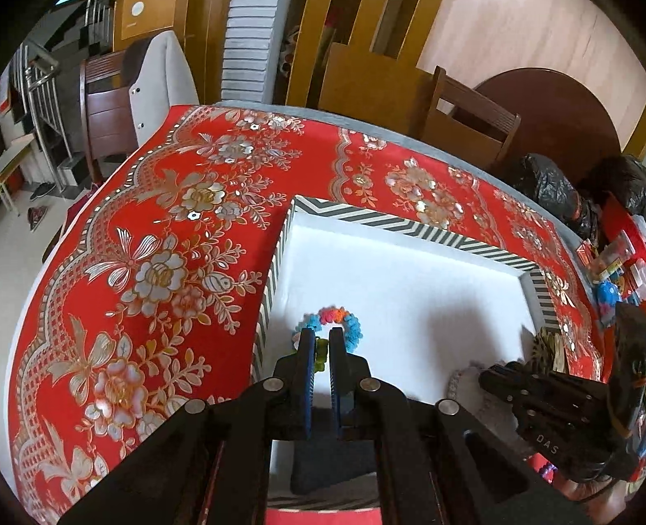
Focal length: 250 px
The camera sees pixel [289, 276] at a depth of 8.1 in.
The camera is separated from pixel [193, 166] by 10.7 in.
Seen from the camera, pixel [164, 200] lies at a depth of 9.1 in.
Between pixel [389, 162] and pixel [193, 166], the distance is 11.3 in.
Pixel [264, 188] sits 10.6 in from the camera.
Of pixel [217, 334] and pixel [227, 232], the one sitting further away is pixel [227, 232].
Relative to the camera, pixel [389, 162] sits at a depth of 14.5 in.
